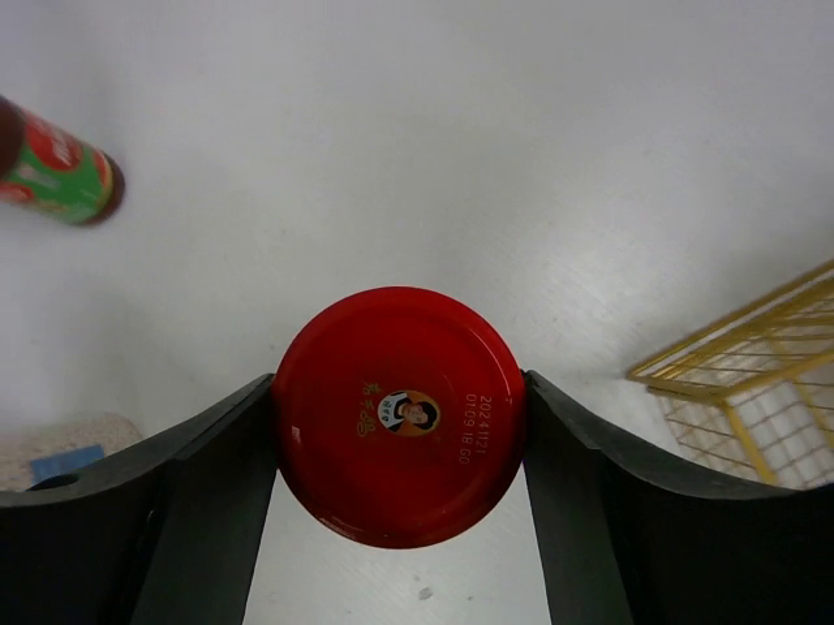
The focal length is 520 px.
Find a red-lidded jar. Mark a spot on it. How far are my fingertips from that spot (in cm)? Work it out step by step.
Where the fingertips would meet: at (401, 383), depth ≈ 14.9 cm
Red-lidded jar: at (398, 387), depth ≈ 12.6 cm
Ahead = object depth - fingertip depth = 12.6 - 14.9 = -2.3 cm
Right of the fingertips ≈ 0.0 cm
Down from the fingertips ≈ -0.2 cm
Total distance = √(ahead² + right² + down²) = √((-2.3)² + 0.0² + (-0.2)²) = 2.3 cm
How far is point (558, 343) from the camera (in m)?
0.314
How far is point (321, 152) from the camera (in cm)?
33.0
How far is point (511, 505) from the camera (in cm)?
30.9
